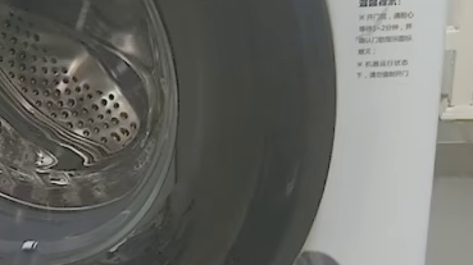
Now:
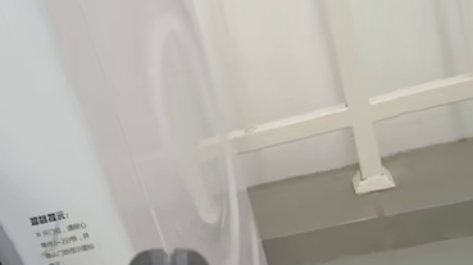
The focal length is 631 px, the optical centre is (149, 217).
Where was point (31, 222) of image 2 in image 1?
[360, 3]
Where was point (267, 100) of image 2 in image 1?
hidden
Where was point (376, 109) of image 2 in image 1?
out of view
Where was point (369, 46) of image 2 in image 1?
out of view
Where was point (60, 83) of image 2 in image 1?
out of view
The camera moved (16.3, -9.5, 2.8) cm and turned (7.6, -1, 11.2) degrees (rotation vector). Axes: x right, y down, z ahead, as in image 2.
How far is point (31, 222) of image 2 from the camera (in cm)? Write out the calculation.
Match in image 1: (360, 3)
Lens distortion: small
Corrected for the turn = (360, 3) rotated by (-7.6, 1, -11.2) degrees = (328, 55)
Parallax in x = 328 − 31 = 297 px
Pixels from centre = 328 − 149 = 179 px
Depth = (focal length × move right − pixels from centre × move ahead) ÷ parallax = (631 × 16.3 − 179 × 2.8) ÷ 297 = (10285.3 − 501.2) ÷ 297 = 9784.1 ÷ 297 = 32.9 cm
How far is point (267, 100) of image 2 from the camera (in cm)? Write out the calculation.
Match in image 1: hidden, so can't triangulate
Depth by eye ≈ 126.0 cm
